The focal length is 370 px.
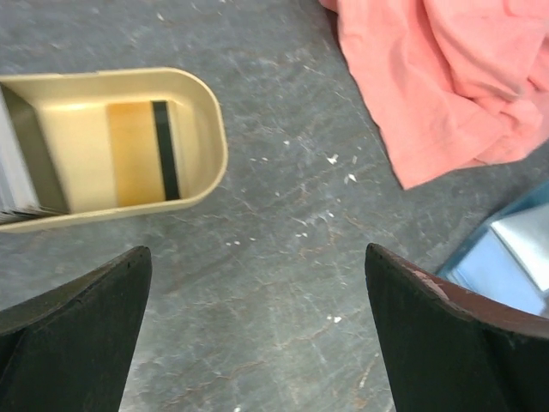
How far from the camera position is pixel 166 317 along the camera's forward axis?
286mm

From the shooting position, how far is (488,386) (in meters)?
0.069

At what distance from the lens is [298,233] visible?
32.7cm

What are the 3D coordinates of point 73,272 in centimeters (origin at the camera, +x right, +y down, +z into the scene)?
(-15.1, 5.0, 27.2)

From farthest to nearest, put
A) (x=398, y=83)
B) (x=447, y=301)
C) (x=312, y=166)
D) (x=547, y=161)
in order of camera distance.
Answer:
1. (x=547, y=161)
2. (x=398, y=83)
3. (x=312, y=166)
4. (x=447, y=301)

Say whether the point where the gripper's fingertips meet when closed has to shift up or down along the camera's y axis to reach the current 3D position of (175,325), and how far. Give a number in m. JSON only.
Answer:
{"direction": "down", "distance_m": 0.075}

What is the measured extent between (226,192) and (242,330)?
0.114 metres

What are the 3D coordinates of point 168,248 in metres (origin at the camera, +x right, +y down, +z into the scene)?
(-0.085, 0.034, 0.294)

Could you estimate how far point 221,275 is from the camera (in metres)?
0.303

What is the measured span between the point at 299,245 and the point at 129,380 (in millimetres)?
171

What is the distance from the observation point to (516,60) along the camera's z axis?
0.328 meters

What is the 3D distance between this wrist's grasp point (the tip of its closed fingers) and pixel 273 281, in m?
0.172

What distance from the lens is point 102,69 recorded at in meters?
0.299

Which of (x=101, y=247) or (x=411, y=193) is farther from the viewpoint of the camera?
(x=411, y=193)

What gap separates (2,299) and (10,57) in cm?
18.5

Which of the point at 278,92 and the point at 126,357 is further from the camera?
the point at 278,92

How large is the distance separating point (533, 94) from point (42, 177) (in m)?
0.494

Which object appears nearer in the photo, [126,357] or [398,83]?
[126,357]

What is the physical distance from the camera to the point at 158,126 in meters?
0.300

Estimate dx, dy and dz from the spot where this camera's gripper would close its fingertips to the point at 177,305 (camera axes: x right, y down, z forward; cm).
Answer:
(-7.0, 6.0, 14.1)

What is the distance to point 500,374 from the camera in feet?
0.217

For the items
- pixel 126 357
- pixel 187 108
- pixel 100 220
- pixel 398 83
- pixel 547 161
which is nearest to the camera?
pixel 126 357

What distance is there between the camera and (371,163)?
35.8 cm

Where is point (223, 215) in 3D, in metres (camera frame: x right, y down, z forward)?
(-0.043, 0.008, 0.311)

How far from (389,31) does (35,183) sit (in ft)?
1.064

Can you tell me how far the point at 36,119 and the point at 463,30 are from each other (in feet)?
1.209

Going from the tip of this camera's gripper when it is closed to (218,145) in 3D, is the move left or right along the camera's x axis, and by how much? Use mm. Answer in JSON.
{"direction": "left", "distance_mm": 36}
